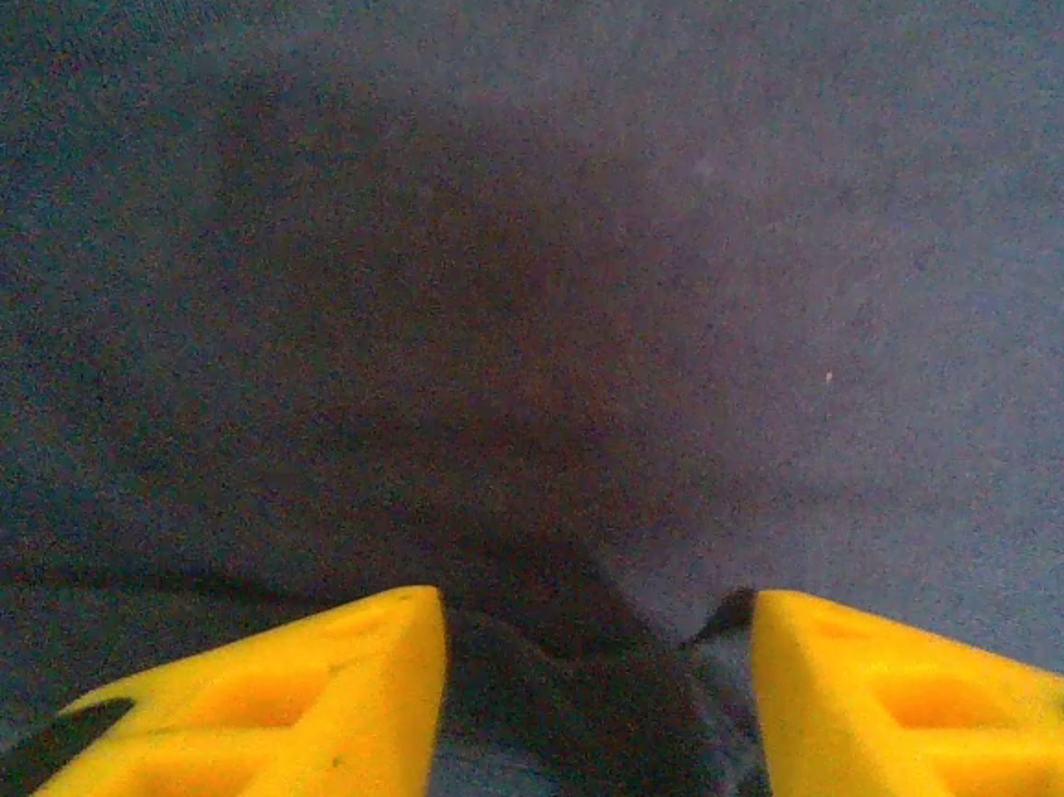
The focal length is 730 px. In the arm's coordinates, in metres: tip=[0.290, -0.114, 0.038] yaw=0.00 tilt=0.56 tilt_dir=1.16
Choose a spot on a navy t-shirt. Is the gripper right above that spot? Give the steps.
Navy t-shirt: at (737, 190)
Going straight down, the gripper lands at: (554, 573)
Offset right in the picture ≈ 0.033 m
Offset up in the picture ≈ 0.066 m
Picture right, in the arm's axes = (cos(yaw), sin(yaw)) = (cos(0.00), sin(0.00)) = (1.000, 0.000)
Picture up, in the arm's axes = (-sin(yaw), cos(yaw)) = (0.000, 1.000)
Move = offset right × picture right + offset up × picture up = 0.033 × (1.000, 0.000) + 0.066 × (0.000, 1.000) = (0.033, 0.066) m
Target = tip + move = (0.290, -0.114) + (0.033, 0.066) = (0.323, -0.048) m
Length of the move = √(0.033² + 0.066²) = 0.074 m
Lined up (within 0.02 m)? 0.074 ≥ 0.02, so no
